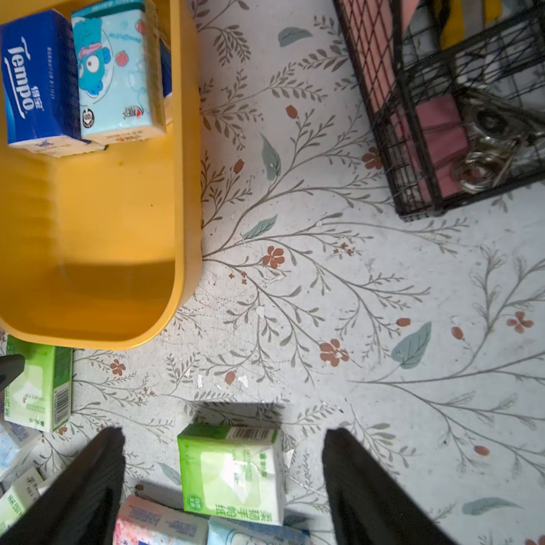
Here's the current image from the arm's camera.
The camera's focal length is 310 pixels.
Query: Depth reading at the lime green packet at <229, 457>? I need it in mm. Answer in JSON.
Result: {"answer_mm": 216}
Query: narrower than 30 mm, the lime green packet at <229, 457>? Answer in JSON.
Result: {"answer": false}
